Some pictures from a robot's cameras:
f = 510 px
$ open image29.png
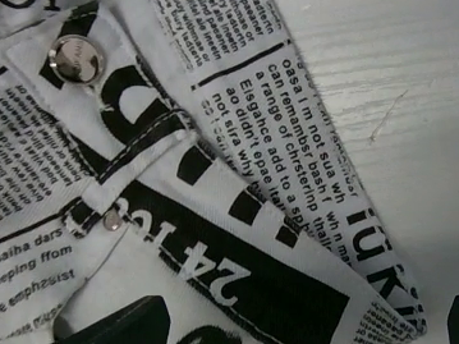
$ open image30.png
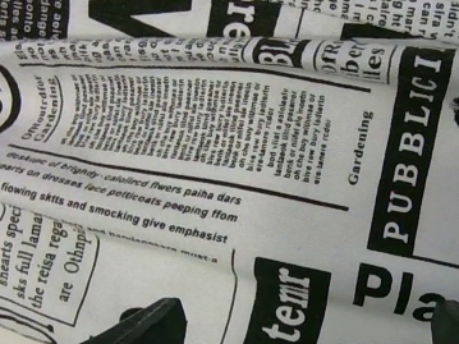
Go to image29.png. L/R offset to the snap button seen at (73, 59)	Left by 8.4 centimetres
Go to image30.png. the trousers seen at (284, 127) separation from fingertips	9.3 centimetres
